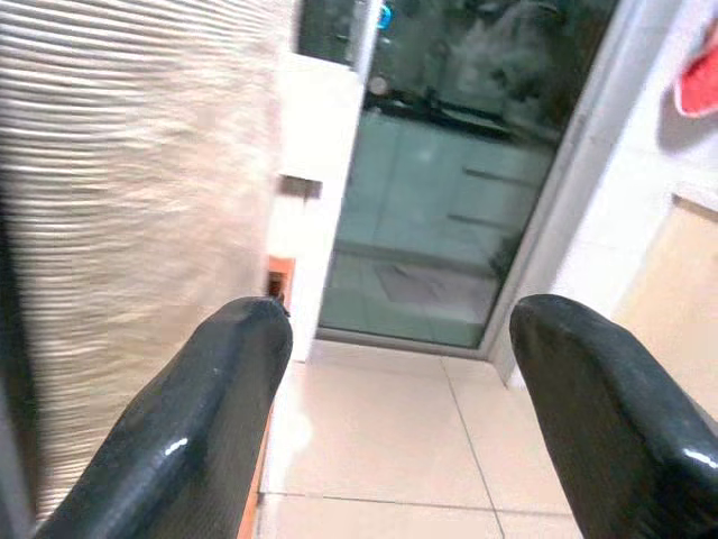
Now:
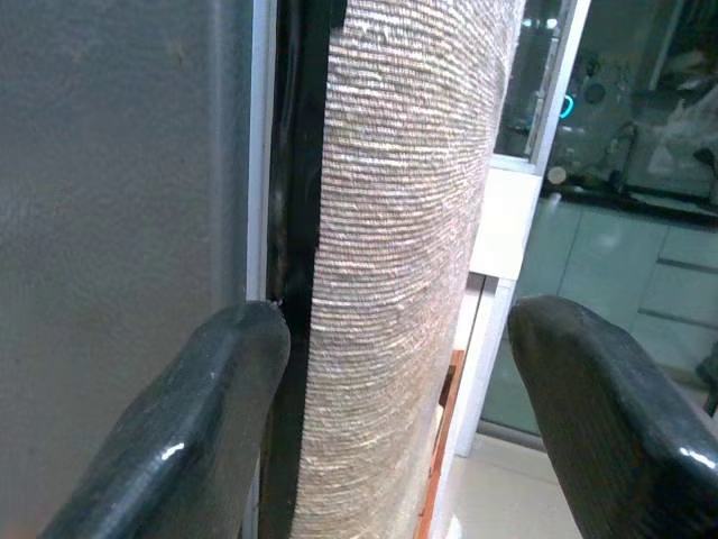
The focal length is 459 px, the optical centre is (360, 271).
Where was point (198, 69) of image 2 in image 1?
out of view
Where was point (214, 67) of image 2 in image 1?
out of view
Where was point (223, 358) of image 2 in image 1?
on the gripper
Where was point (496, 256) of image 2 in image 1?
[320, 162]
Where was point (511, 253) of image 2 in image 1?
[334, 159]
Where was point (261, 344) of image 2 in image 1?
on the gripper
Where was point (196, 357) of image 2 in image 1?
on the gripper
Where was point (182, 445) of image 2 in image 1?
on the gripper
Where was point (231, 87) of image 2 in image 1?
out of view
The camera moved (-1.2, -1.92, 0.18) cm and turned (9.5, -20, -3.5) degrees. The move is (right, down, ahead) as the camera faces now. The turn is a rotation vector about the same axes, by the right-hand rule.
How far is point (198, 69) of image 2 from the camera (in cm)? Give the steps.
In image 1: out of view, so can't triangulate
Depth ~ 9.5 cm
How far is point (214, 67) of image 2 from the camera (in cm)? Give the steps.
In image 1: out of view, so can't triangulate
Depth ~ 9.4 cm
